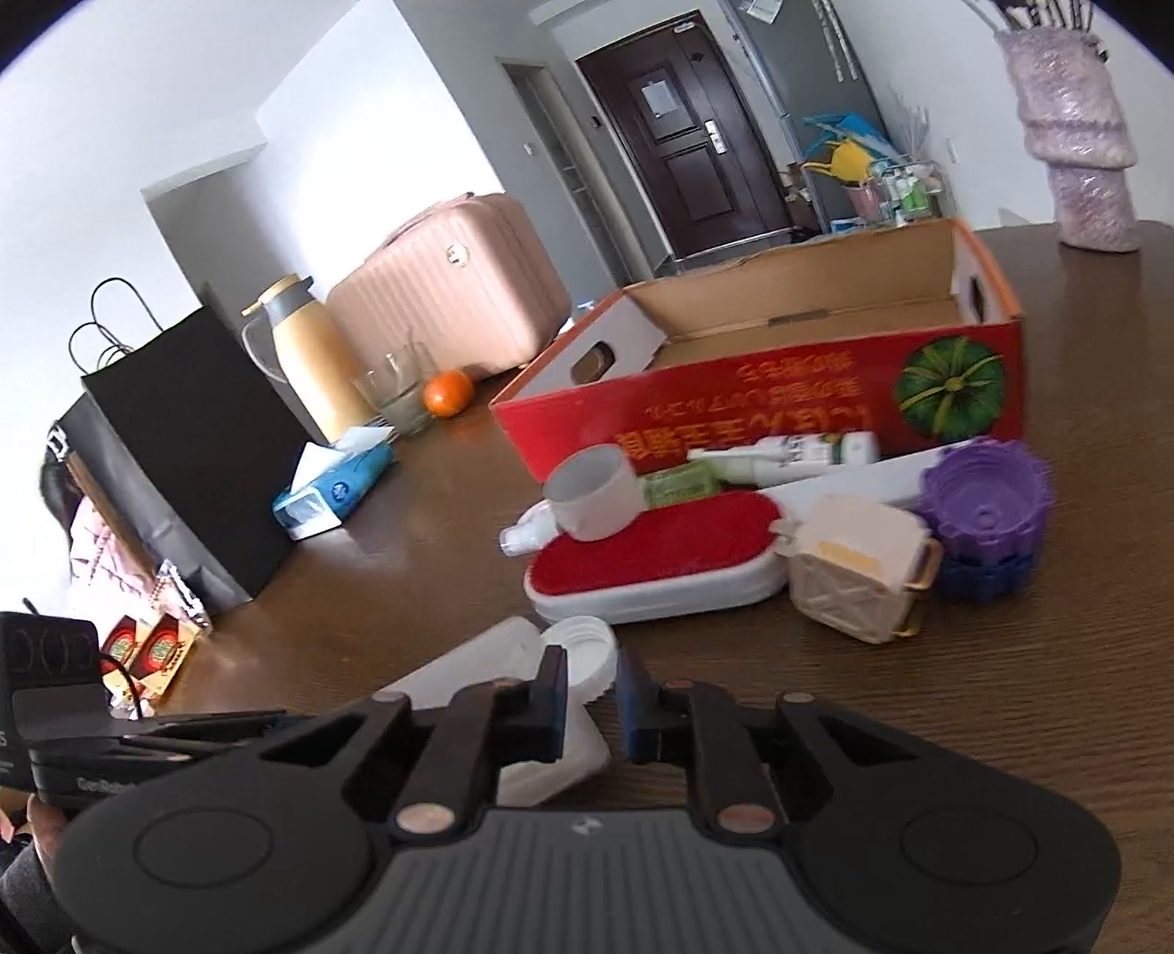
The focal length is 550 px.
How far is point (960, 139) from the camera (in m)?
1.038
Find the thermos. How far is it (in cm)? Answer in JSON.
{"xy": [312, 359], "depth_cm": 76.9}
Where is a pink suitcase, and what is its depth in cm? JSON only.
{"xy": [448, 285], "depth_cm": 62.2}
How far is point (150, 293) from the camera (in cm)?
201.0
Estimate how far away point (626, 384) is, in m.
0.299
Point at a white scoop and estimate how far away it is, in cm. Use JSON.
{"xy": [593, 491], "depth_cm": 24.8}
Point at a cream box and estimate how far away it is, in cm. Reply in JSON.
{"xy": [859, 577], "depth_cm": 16.4}
